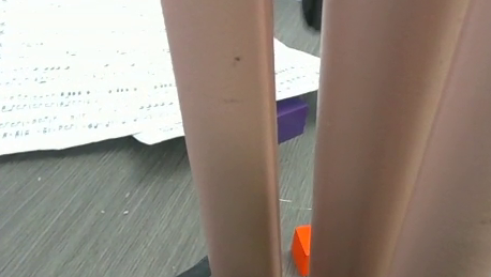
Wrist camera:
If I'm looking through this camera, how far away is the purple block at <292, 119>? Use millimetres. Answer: 404 millimetres.
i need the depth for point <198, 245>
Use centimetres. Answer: 32.0 centimetres.
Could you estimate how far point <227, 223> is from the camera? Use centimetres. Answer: 7.4 centimetres.
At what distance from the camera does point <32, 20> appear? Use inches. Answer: 21.1 inches.
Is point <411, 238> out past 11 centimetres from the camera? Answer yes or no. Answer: No.
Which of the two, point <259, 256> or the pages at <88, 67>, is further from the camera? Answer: The pages at <88, 67>.
